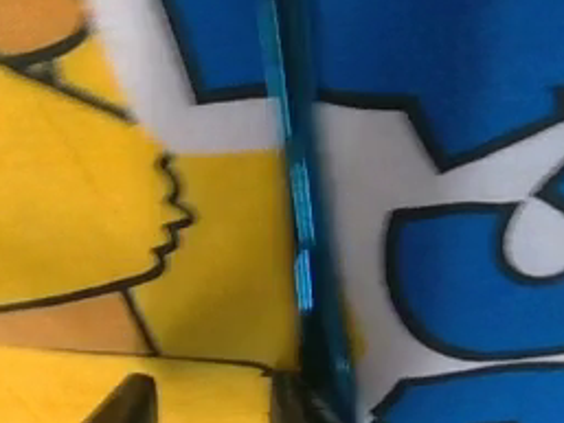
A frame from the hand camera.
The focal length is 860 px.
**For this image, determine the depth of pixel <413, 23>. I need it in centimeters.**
It's about 9.9 cm away.

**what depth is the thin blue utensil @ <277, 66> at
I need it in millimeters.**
Approximately 104 mm.

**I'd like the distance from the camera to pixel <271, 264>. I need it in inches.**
Roughly 4.9 in.

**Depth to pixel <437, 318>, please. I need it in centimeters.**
12.9 cm, roughly.

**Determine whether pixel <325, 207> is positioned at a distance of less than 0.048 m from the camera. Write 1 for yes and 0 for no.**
0

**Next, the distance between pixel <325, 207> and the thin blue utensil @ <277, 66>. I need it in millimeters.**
Approximately 22 mm.

